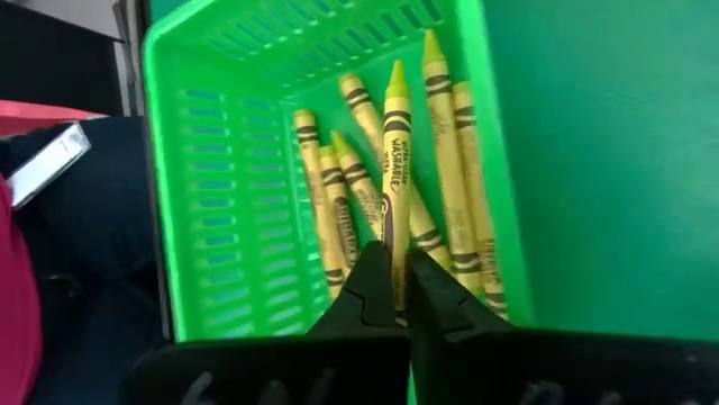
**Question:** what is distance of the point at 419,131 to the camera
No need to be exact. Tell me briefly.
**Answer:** Looks like 14 cm.

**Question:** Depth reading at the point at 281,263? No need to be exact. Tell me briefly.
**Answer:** Somewhere near 16 cm.

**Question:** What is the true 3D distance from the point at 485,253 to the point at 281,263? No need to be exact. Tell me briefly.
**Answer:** Estimated: 9 cm.

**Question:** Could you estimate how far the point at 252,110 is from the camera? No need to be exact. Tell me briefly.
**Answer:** The camera is 16 cm from the point at 252,110.

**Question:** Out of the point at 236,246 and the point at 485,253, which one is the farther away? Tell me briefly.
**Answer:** The point at 236,246 sits farther back.

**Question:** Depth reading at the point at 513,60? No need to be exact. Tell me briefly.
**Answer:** About 13 cm from the camera.

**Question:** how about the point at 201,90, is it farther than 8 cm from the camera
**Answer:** yes

